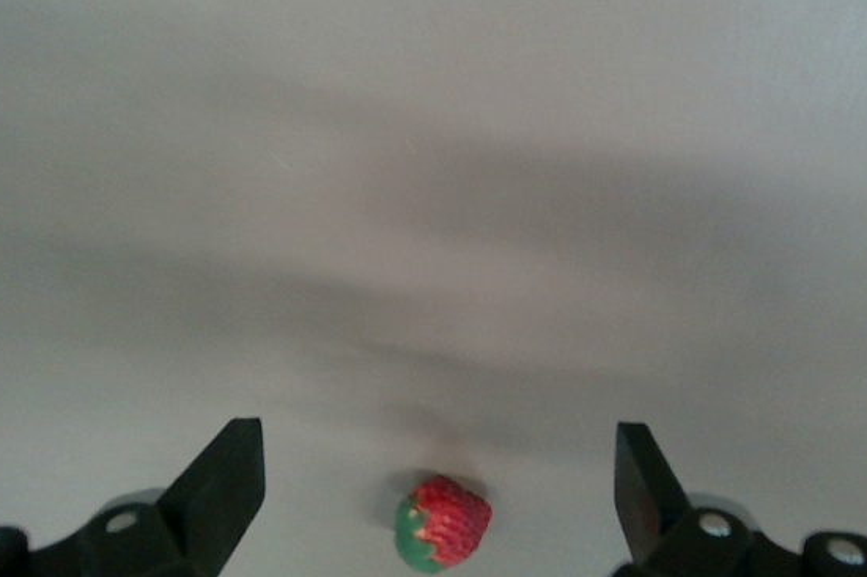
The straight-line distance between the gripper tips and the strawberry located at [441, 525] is 0.074 m.
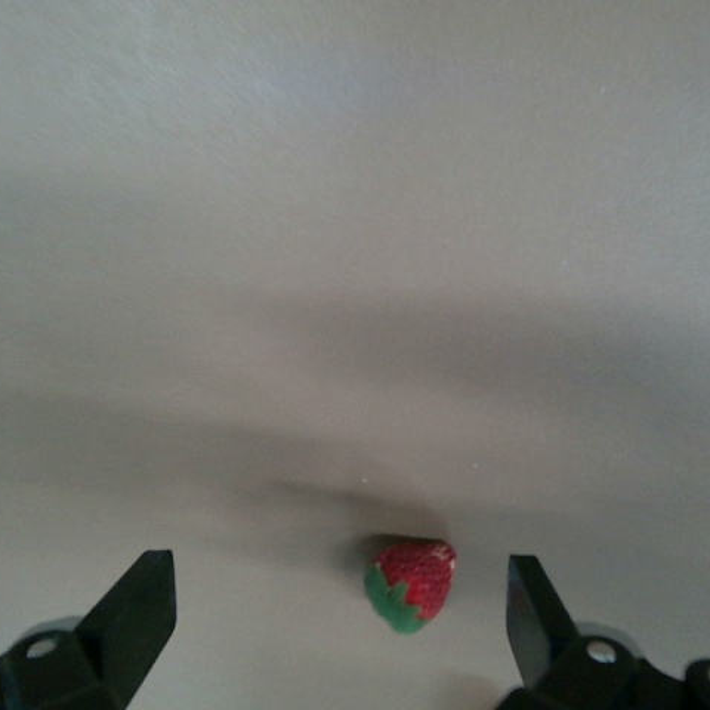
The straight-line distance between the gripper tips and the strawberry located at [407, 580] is 0.052 m.
